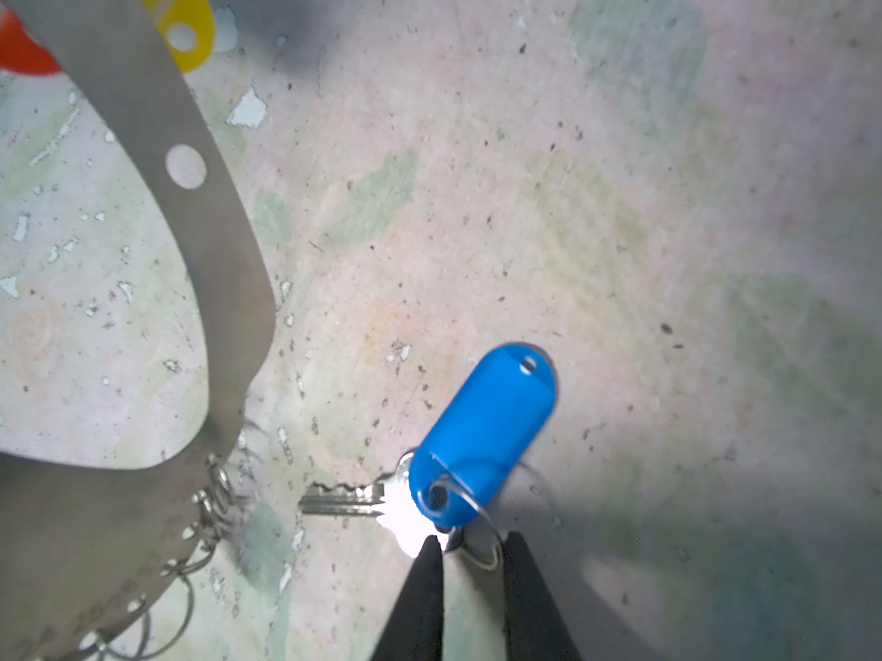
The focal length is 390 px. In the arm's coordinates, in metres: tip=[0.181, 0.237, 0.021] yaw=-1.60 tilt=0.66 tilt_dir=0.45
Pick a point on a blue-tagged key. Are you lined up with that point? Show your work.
Blue-tagged key: at (483, 437)
Where the gripper would land, going straight down: (464, 554)
Gap right in the image: about 0.005 m
Gap up in the image: about 0.026 m
Image right, in the arm's axes = (cos(yaw), sin(yaw)) = (cos(-1.60), sin(-1.60)) = (-0.029, -1.000)
Image up, in the arm's axes = (-sin(yaw), cos(yaw)) = (1.000, -0.029)
Move = gap right * image right + gap up * image up = 0.005 * (-0.029, -1.000) + 0.026 * (1.000, -0.029) = (0.026, -0.006) m
Target = tip + move = (0.181, 0.237) + (0.026, -0.006) = (0.207, 0.231) m
Length of the move = sqrt(0.026^2 + (-0.006)^2) = 0.027 m
Lined up (within 0.02 m)? 0.027 >= 0.02, so no
